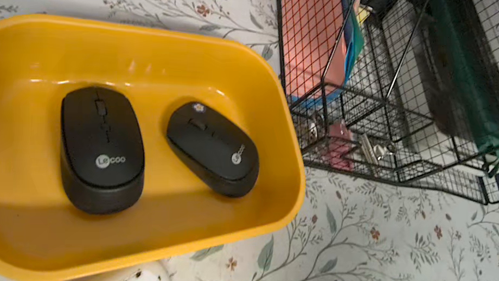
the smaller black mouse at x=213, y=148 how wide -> roughly 5.5 centimetres
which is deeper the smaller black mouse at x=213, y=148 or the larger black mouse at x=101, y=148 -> the smaller black mouse
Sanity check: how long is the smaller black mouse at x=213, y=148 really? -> roughly 9.6 centimetres
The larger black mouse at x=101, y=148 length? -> roughly 9.5 centimetres
